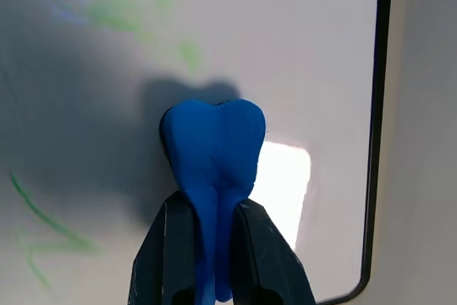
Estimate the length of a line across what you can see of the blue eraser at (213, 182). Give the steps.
Physical span: about 6.8 cm
Edge pixels: (212, 105), (215, 301)
Span in pixels = sqrt((215 - 212)^2 + (301 - 105)^2) = 196 px
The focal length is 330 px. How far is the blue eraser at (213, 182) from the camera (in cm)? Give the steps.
Depth = focal length * physical span / span in pixels = 330 * 6.8 / 196 = 11.4 cm
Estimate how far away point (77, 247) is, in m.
0.142
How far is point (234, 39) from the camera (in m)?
0.125
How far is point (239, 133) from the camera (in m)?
0.110
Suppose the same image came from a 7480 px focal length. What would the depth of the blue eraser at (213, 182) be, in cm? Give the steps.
Depth = focal length * physical span / span in pixels = 7480 * 6.8 / 196 = 259.5 cm
